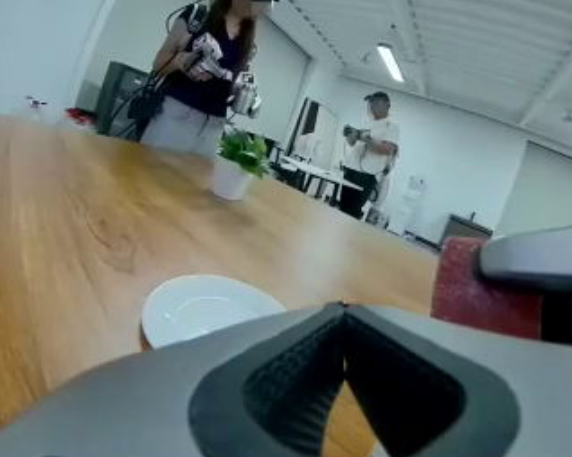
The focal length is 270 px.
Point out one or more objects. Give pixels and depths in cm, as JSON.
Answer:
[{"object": "plate", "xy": [207, 310], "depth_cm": 29.2}]

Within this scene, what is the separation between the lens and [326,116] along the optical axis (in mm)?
4454

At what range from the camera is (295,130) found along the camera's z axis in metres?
4.50

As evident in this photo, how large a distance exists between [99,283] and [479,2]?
10.128 ft

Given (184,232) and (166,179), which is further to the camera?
(166,179)

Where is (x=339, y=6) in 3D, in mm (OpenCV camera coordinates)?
(576, -2810, 2676)

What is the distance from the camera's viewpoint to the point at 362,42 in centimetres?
335.0

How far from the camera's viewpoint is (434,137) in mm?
3808

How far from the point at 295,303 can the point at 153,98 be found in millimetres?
970

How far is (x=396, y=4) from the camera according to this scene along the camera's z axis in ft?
6.57

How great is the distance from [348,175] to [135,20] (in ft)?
8.90

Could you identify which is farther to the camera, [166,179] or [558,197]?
[558,197]

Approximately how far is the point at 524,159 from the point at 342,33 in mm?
3570

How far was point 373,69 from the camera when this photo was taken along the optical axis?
4.07 m

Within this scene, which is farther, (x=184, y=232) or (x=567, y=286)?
(x=184, y=232)

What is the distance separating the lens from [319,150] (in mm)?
4359

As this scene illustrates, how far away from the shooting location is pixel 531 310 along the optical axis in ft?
0.35

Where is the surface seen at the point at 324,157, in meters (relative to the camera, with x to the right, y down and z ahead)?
(0.657, -1.232, 4.586)
